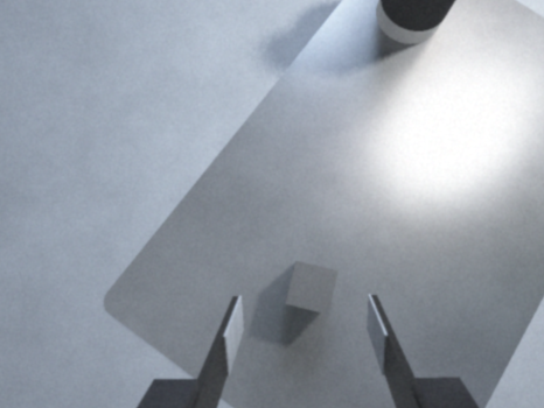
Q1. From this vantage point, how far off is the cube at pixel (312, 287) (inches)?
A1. The depth is 8.4 in.

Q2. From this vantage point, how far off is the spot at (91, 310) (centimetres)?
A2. Around 24.7 cm.

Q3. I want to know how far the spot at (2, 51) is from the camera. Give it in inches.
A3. The depth is 11.9 in.

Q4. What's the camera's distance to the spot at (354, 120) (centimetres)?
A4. Close to 27.4 cm.

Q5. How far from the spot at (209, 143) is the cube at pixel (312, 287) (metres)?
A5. Somewhere around 0.147 m.

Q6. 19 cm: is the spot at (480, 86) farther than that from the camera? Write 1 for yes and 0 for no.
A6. 1

